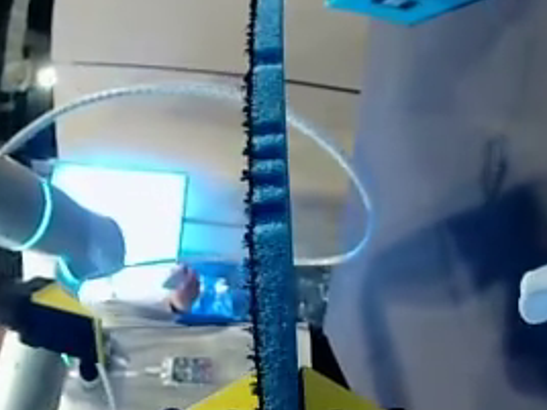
<question>Find the distance between the spot at pixel x=31, y=39 and the camera. (in metres)</question>
<answer>5.37 m</answer>
<question>I want to know how far the spot at pixel x=331, y=29 is from the camera. (in metres)</question>
<answer>1.75 m</answer>
<question>Depth comparison between the spot at pixel x=496, y=127 and the spot at pixel x=156, y=78: which is farther?</question>
<answer>the spot at pixel x=156, y=78</answer>
<question>between the spot at pixel x=390, y=109 and the spot at pixel x=62, y=329 which is further from camera</question>
<answer>the spot at pixel x=390, y=109</answer>
<question>how far away is the spot at pixel x=496, y=127 from the spot at pixel x=31, y=39
(in metres)</question>
<answer>6.73 m</answer>
